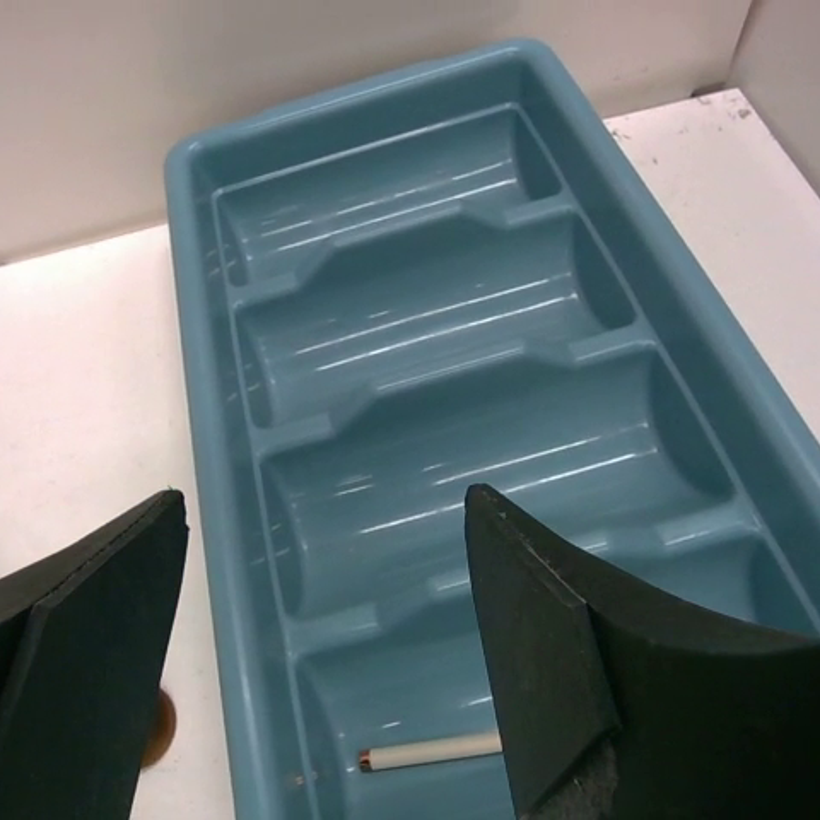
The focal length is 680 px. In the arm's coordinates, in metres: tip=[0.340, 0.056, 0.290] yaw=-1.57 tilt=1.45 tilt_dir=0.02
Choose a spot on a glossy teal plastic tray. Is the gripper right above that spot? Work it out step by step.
Glossy teal plastic tray: at (441, 298)
Going straight down, the gripper lands at: (430, 704)
Error right in the image: about 0.030 m
Error up in the image: about 0.263 m
Image right, in the arm's axes = (cos(yaw), sin(yaw)) = (cos(-1.57), sin(-1.57)) = (0.001, -1.000)
Image up, in the arm's axes = (-sin(yaw), cos(yaw)) = (1.000, 0.001)
Move = error right * image right + error up * image up = 0.030 * (0.001, -1.000) + 0.263 * (1.000, 0.001) = (0.263, -0.030) m
Goal = tip + move = (0.340, 0.056) + (0.263, -0.030) = (0.603, 0.026) m
Distance to move = sqrt(0.263^2 + (-0.030)^2) = 0.265 m
Lined up (within 0.02 m)? 0.265 >= 0.02, so no
